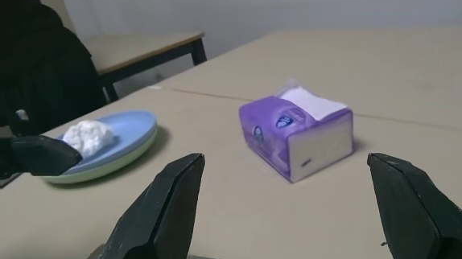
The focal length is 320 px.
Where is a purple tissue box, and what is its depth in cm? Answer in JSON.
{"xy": [299, 145], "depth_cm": 34.6}
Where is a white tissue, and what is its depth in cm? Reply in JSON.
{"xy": [88, 137], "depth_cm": 46.4}
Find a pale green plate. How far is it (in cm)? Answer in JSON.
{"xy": [109, 167], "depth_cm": 43.0}
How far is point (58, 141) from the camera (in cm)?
21.0
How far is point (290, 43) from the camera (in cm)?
98.6
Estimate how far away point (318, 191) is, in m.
0.339
